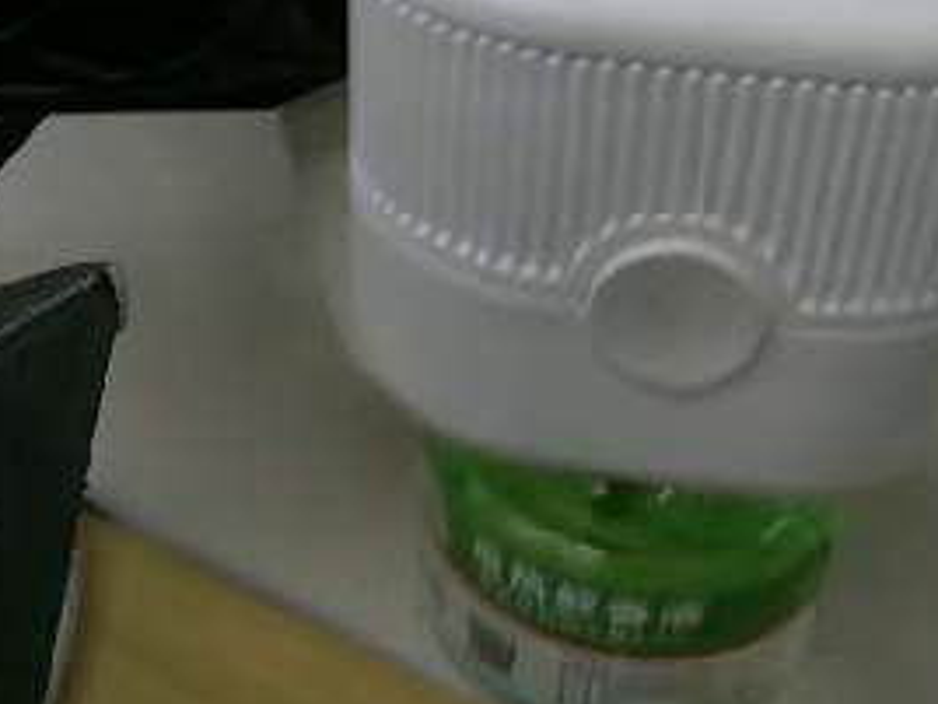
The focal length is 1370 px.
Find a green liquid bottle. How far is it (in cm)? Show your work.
Location: (614, 611)
Edges: (428, 573), (801, 633)
Span in pixels = √((801 − 428)² + (633 − 573)²) = 378 px
True span ≈ 4.3 cm
Distance from the camera = focal length × true span ÷ span in pixels = 1370 × 4.3 ÷ 378 = 15.6 cm
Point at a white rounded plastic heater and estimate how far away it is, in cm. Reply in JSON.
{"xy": [708, 68], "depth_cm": 9.3}
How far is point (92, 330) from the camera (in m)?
0.095
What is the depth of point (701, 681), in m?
0.153
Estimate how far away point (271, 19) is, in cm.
15.7
